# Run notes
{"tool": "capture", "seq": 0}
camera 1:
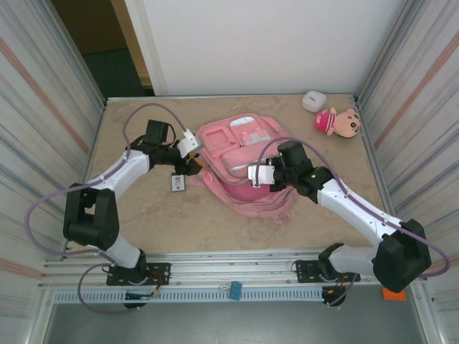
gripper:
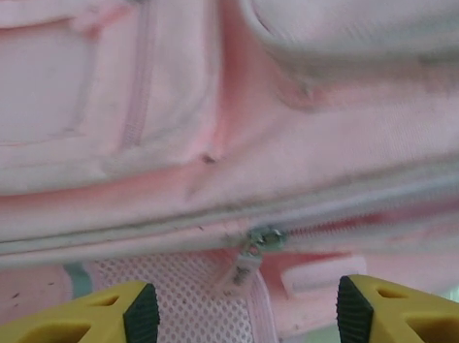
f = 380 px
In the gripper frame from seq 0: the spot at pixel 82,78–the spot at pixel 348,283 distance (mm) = 144
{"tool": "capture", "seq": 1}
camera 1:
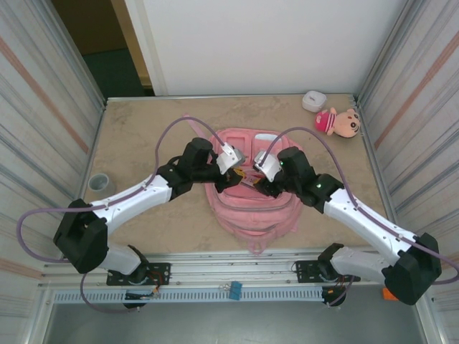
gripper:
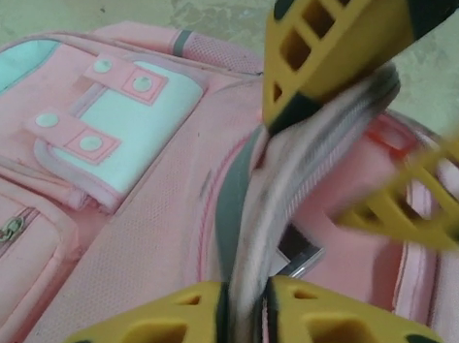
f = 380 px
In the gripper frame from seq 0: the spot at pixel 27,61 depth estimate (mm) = 181
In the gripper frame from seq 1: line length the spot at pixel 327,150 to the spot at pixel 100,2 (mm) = 439
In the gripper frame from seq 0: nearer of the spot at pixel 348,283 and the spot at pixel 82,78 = spot at pixel 348,283
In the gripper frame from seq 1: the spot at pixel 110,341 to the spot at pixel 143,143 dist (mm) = 174
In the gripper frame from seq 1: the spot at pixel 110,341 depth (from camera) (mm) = 65
